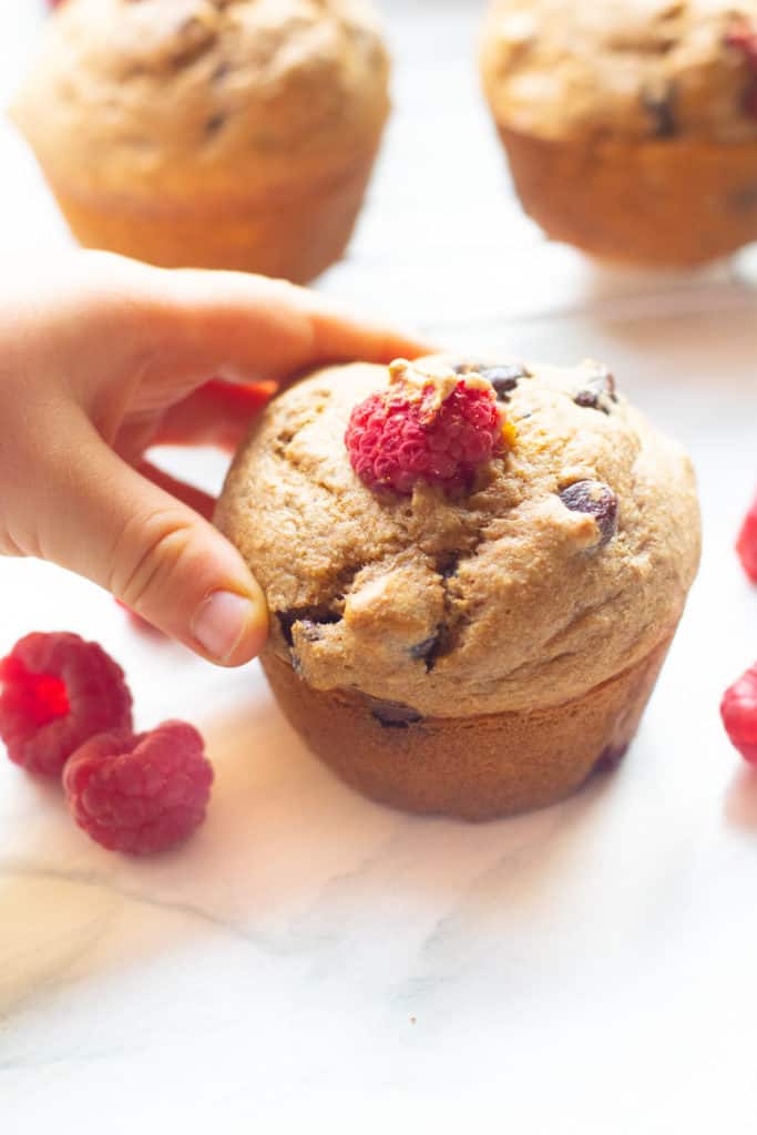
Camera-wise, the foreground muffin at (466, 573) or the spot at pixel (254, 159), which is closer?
foreground muffin at (466, 573)
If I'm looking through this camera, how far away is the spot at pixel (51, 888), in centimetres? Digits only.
28.1
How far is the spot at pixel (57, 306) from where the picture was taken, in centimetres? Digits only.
27.5
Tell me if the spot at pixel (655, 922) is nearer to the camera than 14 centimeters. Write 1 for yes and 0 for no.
0
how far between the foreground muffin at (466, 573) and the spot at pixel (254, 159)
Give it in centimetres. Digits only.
12.9
